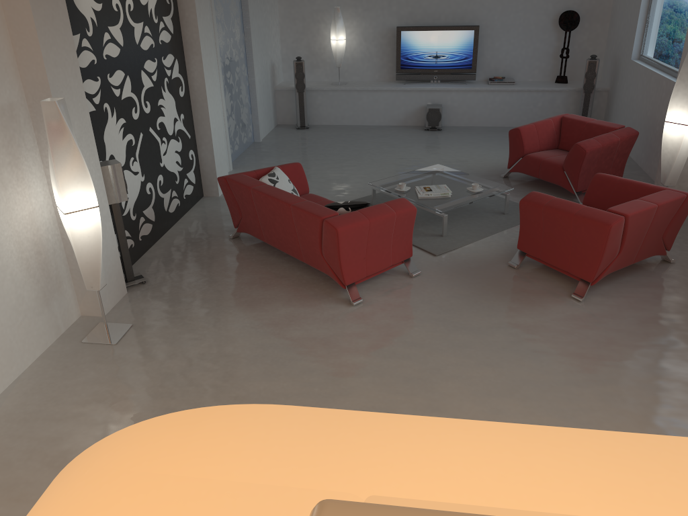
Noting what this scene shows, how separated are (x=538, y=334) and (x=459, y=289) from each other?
846 mm

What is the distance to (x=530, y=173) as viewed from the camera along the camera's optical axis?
283 inches

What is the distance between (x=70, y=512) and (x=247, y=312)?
3790mm

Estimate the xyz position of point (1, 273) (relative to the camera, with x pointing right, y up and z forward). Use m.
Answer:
(-2.26, -0.10, 3.92)

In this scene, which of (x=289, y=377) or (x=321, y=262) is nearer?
(x=289, y=377)

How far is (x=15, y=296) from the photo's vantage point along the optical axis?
13.3 feet

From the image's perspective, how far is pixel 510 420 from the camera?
11.8 feet

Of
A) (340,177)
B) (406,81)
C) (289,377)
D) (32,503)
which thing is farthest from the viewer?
(406,81)

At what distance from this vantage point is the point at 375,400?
3.81 meters

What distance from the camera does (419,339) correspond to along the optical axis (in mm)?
4412

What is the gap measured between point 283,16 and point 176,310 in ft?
23.6

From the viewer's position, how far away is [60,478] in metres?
1.25

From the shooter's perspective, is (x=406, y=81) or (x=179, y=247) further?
(x=406, y=81)

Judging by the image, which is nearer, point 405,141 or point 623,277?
point 623,277

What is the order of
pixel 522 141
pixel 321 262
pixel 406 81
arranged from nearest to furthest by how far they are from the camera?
pixel 321 262 → pixel 522 141 → pixel 406 81

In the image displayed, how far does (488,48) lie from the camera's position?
10111mm

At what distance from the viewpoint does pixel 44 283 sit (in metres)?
4.36

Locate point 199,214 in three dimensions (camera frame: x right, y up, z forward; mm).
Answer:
(-1641, 493, 6783)

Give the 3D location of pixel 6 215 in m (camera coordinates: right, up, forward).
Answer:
(-2.24, 0.28, 3.95)

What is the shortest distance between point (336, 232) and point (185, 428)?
3.49m

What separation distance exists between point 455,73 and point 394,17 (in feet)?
4.65

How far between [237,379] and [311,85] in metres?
7.38

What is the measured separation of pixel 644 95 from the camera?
7.88 m
